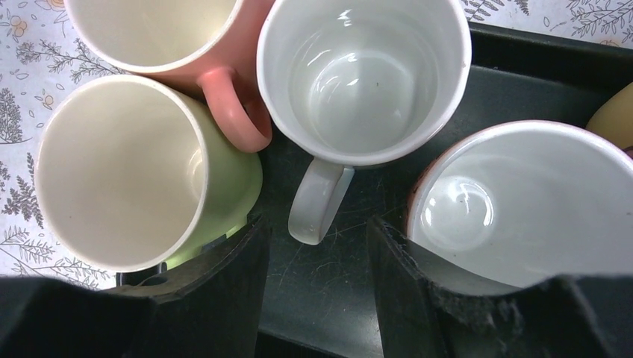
To retreat from the green-handled mug seen at <148, 186>, should a gripper at the image's centre head left or right in the picture? Return JSON.
Answer: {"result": "right"}
If you slide a sheet of paper up over the printed photo from its bottom edge, which of the green-handled mug seen at <148, 186> or the pink mug seen at <183, 41> gets hidden first? Return JSON.
Answer: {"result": "the green-handled mug"}
Which side of centre, left or right, is the only one the part of the black tray seen at <543, 77> is present in? Return JSON.
Answer: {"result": "right"}
Is more or less of the pink mug seen at <183, 41> found on the photo's right half than on its left half? Return JSON.
Answer: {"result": "less"}
